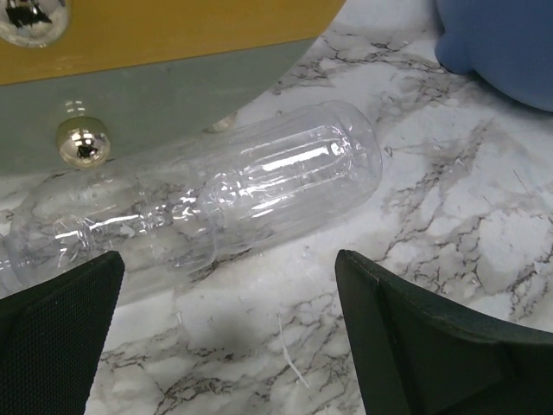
Operator: Looking at this photo, what's the depth of the blue bin at pixel [531, 43]?
Options: 5.7 centimeters | 24.2 centimeters | 11.7 centimeters
Robot: 24.2 centimeters
Operator: Quick one: is the blue bin at pixel [531, 43] leftward of the tool tip?
Options: No | Yes
Robot: No
